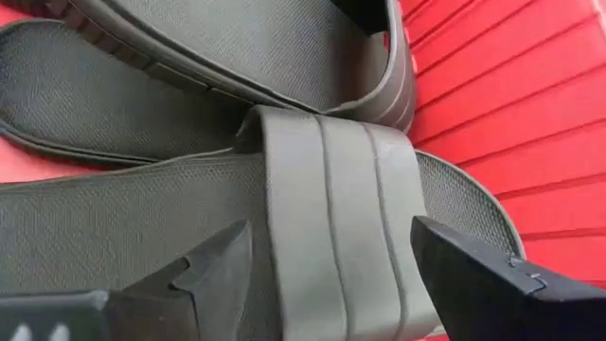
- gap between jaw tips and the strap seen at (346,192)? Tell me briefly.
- Measured at the fingertips, my distance to the strap seen at (346,192) is 0.7 inches.
